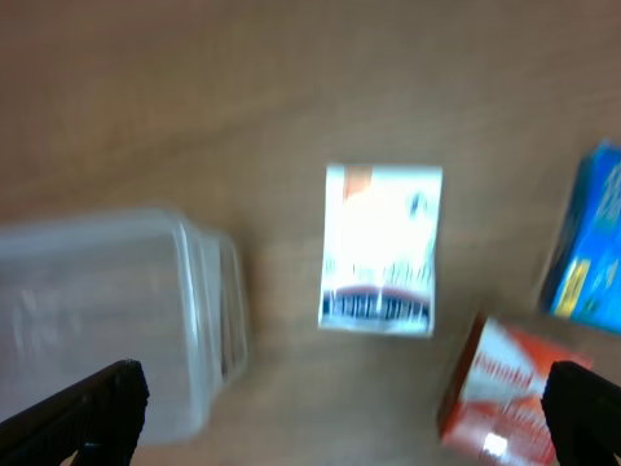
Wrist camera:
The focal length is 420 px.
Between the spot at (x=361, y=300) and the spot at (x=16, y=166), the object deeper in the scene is the spot at (x=16, y=166).
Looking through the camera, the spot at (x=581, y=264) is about 26 centimeters away.
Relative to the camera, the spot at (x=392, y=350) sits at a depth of 31 centimeters.
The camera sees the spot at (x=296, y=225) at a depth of 33 centimeters.
